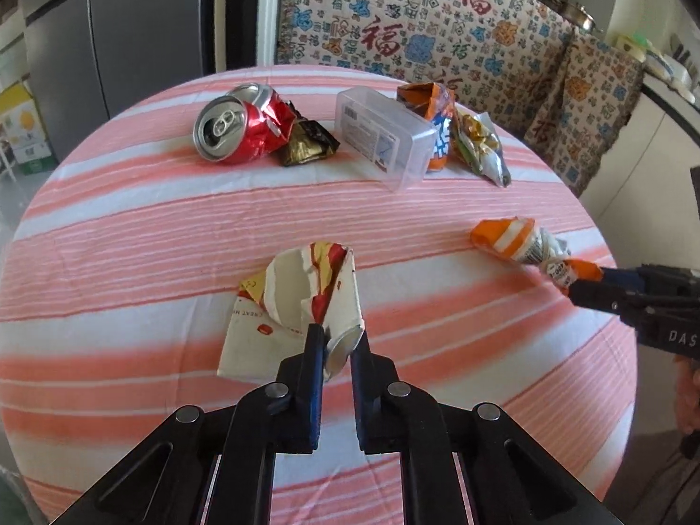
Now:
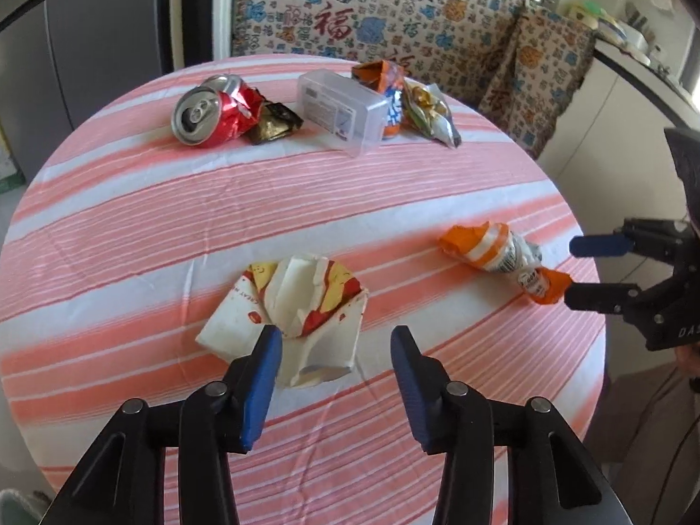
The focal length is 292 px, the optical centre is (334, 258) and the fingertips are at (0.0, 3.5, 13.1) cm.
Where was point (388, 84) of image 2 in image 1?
[437, 111]
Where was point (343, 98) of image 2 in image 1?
[386, 123]
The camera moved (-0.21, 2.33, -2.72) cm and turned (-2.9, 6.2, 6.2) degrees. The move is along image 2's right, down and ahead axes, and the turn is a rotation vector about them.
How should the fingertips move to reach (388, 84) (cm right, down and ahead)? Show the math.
Same point in image 1: (437, 111)
Lens distortion: too large to triangulate
Depth by eye ≈ 23.3 cm
Right of the camera ≈ 5.0 cm
Down from the camera ≈ -16.0 cm
From the fingertips = (right, down, depth) - fingertips = (5.0, -16.0, 23.3) - (0.0, 3.5, 13.1) = (5.0, -19.5, 10.2) cm
Is that point where the fingertips would close? no
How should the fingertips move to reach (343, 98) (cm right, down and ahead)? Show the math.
Same point in image 1: (386, 123)
Lens distortion: too large to triangulate
Depth by eye ≈ 22.3 cm
Right of the camera ≈ 0.8 cm
Down from the camera ≈ -13.6 cm
From the fingertips = (right, down, depth) - fingertips = (0.8, -13.6, 22.3) - (0.0, 3.5, 13.1) = (0.8, -17.1, 9.2) cm
Is that point where the fingertips would close? no
